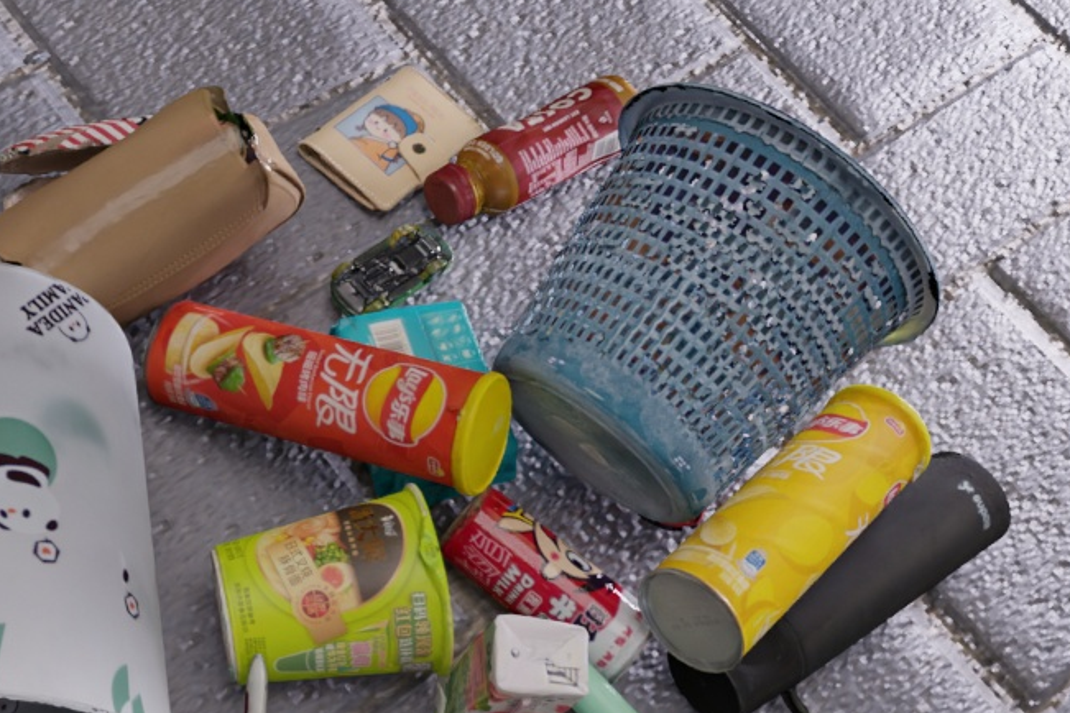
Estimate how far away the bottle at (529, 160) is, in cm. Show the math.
Edge pixels: (424, 198), (636, 93)
True size across the line of sight: about 16.8 cm
Apparent size = sqrt((636 - 424)^2 + (198 - 93)^2) = 237 px
Focal length: about 1510 px
Distance = focal length * true size / apparent size = 1510 * 16.8 / 237 = 107.0 cm
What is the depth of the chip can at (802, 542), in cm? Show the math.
Edge pixels: (665, 648), (909, 404)
True size across the line of sight: about 20.4 cm
Apparent size = sqrt((909 - 665)^2 + (648 - 404)^2) = 345 px
Distance = focal length * true size / apparent size = 1510 * 20.4 / 345 = 89.3 cm
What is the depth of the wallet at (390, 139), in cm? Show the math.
Edge pixels: (335, 185), (444, 91)
True size across the line of sight: about 10.3 cm
Apparent size = sqrt((444 - 335)^2 + (185 - 91)^2) = 144 px
Distance = focal length * true size / apparent size = 1510 * 10.3 / 144 = 108.0 cm
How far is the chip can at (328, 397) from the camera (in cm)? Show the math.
Edge pixels: (148, 350), (506, 439)
True size across the line of sight: about 21.8 cm
Apparent size = sqrt((506 - 148)^2 + (439 - 350)^2) = 369 px
Distance = focal length * true size / apparent size = 1510 * 21.8 / 369 = 89.2 cm
